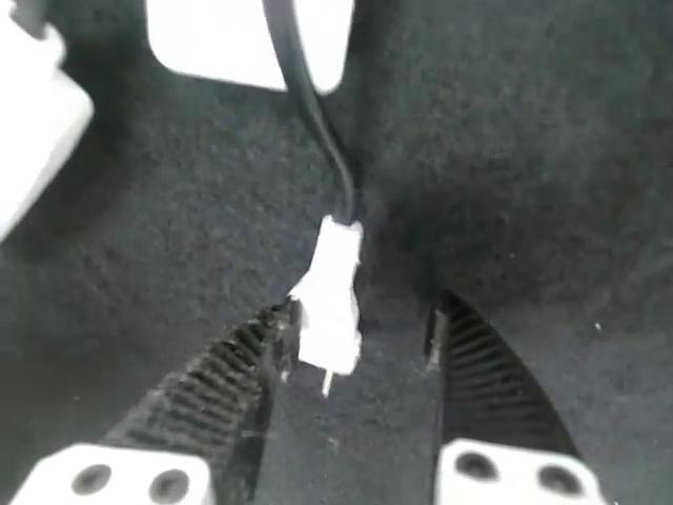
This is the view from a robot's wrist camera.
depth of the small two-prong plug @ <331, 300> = 0.122 m
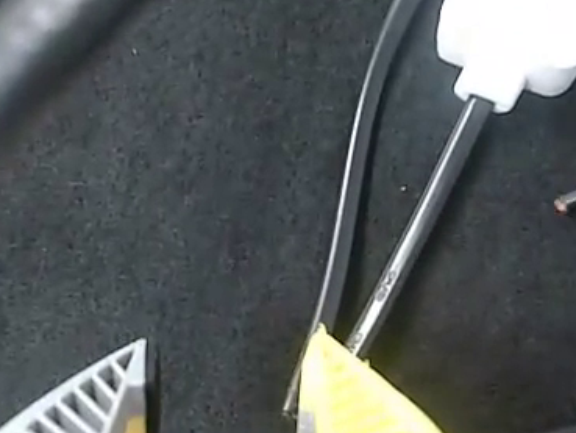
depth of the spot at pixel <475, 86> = 0.144 m
